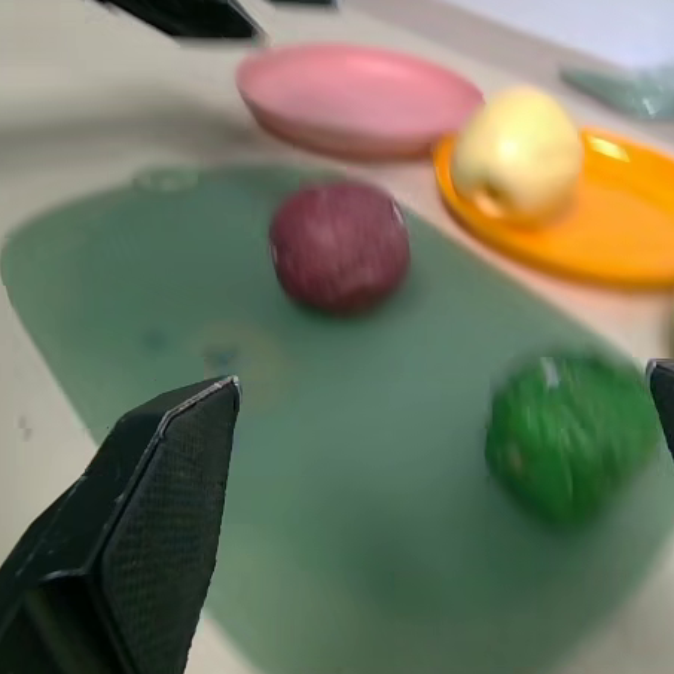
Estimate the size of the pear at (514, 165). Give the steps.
Real size ≈ 7.2 cm
Edge pixels: (482, 210), (559, 106)
Size in the image = √((559 − 482)² + (210 − 106)²) = 129 px
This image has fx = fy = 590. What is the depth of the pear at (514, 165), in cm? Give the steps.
Distance = focal length × real size ÷ size in the image = 590 × 7.2 ÷ 129 = 32.9 cm
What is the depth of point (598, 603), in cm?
18.1
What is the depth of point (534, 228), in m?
0.355
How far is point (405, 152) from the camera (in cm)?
40.7
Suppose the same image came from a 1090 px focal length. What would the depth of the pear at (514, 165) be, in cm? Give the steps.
Distance = focal length × real size ÷ size in the image = 1090 × 7.2 ÷ 129 = 60.8 cm
